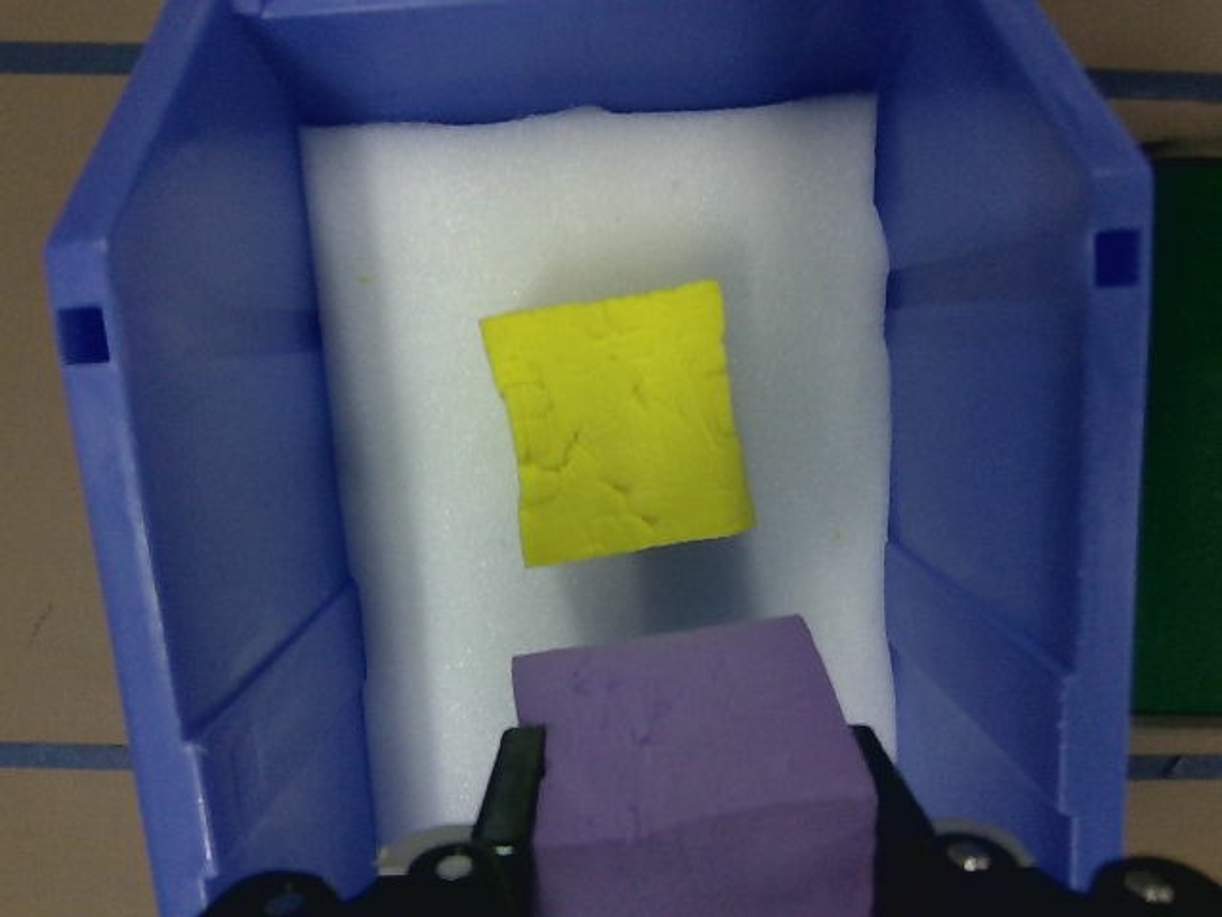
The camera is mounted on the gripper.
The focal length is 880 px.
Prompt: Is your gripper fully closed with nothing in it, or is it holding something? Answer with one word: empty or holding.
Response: Holding

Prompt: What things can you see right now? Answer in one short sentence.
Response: I can see a blue plastic bin with a white liner, a yellow block and a purple block between my gripper's fingers.

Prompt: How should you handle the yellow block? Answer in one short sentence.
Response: Grip it gently by two opposite sides, since its surface looks creased and could be damaged by squeezing hard.

Prompt: Any idea how wide the yellow block at (617, 421) is?
Response: About 2.1 inches.

Prompt: What's the distance from my viewpoint to the yellow block at (617, 421)?
Response: About 8.3 inches.

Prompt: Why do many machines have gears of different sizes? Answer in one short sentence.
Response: Gears of different sizes let a machine trade speed for turning force, or the other way round.

